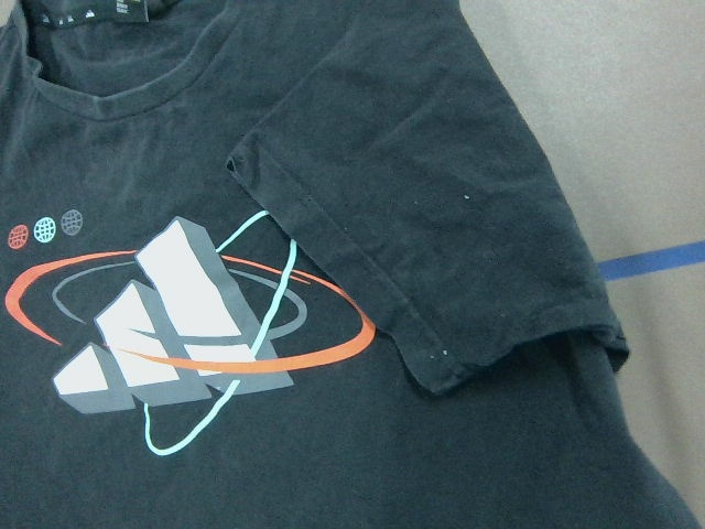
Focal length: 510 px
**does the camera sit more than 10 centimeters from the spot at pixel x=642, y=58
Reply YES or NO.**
YES

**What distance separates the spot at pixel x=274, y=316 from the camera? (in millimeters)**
296 millimeters

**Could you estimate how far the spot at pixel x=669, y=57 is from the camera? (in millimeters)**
254 millimeters

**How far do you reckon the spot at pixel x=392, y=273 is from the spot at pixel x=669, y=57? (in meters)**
0.176 meters

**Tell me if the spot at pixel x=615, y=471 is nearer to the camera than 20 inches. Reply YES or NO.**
YES

